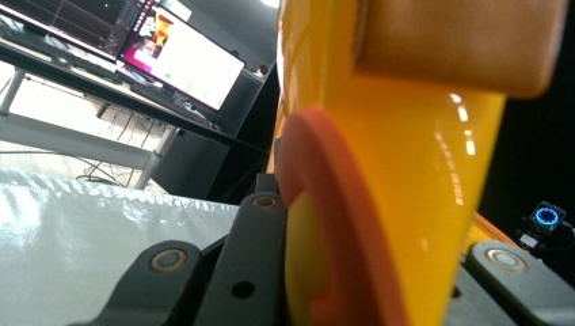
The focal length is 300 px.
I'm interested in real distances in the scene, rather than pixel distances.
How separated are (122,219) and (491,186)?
123.1 cm

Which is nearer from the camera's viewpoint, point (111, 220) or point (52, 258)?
point (52, 258)

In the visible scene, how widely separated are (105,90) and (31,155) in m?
1.357

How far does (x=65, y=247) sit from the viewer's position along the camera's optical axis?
25.4cm

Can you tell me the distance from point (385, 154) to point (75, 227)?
324 mm

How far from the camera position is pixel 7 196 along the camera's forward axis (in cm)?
26.8

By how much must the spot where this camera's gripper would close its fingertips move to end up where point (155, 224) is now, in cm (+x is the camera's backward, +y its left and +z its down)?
(-25.2, 16.7, 8.0)

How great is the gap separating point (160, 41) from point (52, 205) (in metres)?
1.541

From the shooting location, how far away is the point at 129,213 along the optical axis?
1.143 ft

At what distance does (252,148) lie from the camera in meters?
1.485

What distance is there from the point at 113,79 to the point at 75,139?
0.451m

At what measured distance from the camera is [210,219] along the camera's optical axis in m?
0.454

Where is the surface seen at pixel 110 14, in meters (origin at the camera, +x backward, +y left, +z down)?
(-1.382, 0.838, -0.704)

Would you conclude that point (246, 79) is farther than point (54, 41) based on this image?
Yes

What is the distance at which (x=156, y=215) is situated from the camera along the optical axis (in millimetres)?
378

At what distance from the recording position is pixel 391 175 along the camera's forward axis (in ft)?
0.180

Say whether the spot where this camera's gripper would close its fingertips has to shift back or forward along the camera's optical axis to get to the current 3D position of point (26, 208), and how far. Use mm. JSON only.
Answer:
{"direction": "forward", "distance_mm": 160}

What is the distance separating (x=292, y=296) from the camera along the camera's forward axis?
0.061 m

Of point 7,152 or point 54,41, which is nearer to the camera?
point 54,41

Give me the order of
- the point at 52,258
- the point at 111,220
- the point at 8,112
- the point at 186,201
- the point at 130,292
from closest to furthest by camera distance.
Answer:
the point at 130,292 < the point at 52,258 < the point at 111,220 < the point at 186,201 < the point at 8,112

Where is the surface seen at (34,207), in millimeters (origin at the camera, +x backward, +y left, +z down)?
(-275, 238, 41)

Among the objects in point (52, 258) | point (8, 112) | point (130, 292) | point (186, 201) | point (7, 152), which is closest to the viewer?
point (130, 292)

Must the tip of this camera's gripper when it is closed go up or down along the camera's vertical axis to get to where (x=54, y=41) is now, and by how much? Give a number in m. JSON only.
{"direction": "up", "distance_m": 0.555}

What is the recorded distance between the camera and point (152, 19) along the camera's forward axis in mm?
1527

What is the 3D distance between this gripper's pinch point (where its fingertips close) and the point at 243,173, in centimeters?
171.6

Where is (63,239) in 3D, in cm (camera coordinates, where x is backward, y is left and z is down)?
(-26.0, 20.0, 6.8)

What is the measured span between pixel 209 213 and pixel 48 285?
257 millimetres
